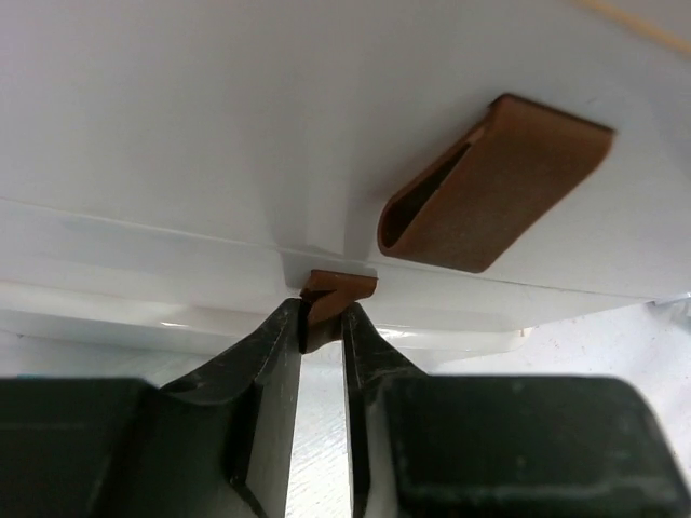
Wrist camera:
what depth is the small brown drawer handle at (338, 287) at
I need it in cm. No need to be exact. Around 13 cm
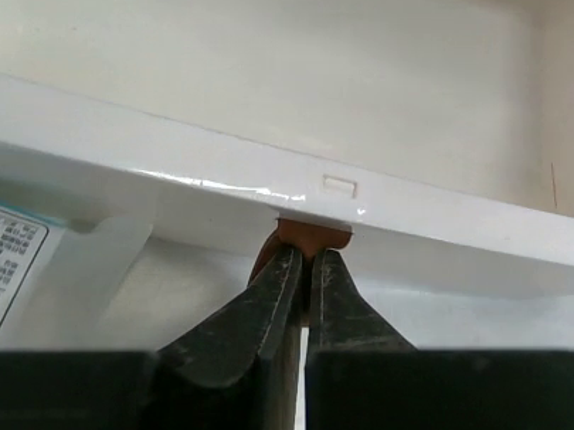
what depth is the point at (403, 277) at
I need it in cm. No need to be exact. Around 19 cm
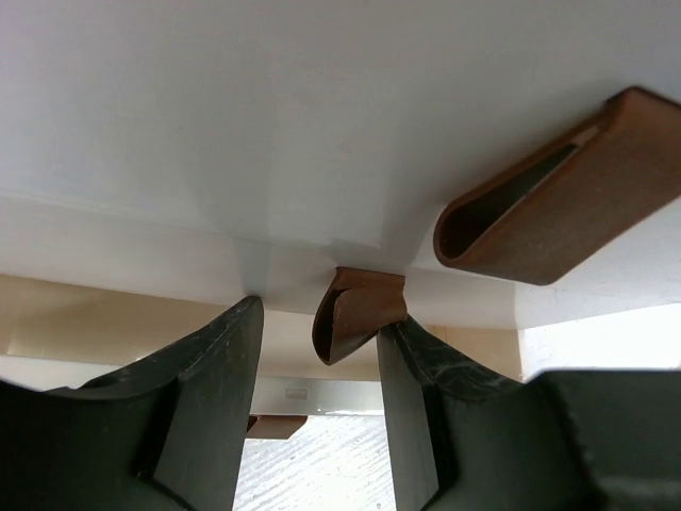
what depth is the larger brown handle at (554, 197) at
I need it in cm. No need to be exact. Around 6 cm
